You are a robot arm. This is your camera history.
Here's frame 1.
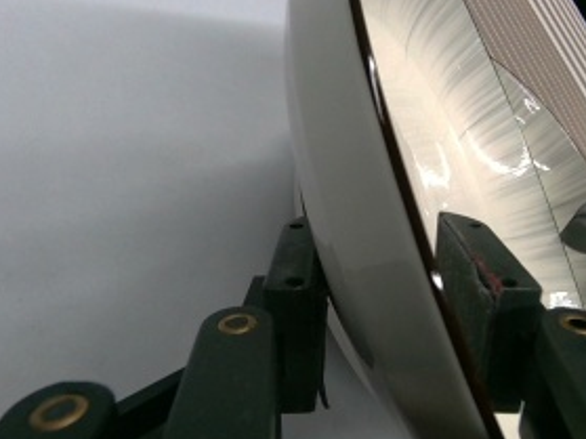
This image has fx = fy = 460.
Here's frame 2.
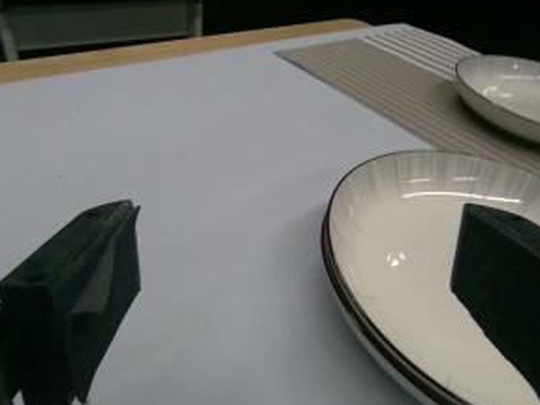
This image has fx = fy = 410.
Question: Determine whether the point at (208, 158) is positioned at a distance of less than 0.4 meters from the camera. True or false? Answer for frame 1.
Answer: True.

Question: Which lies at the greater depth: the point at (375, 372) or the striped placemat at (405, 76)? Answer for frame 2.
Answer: striped placemat at (405, 76)

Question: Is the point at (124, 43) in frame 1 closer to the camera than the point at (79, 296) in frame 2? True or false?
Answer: False.

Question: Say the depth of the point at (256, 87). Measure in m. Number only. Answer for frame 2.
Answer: 0.408

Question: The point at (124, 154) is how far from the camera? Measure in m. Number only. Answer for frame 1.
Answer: 0.142

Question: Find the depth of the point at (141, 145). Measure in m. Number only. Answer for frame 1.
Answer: 0.146

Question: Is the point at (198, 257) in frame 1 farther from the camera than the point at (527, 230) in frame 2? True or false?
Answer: True.

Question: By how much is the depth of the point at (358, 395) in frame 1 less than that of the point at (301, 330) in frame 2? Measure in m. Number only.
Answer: 0.054

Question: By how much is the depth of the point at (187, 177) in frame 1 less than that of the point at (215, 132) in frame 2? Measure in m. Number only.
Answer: 0.181

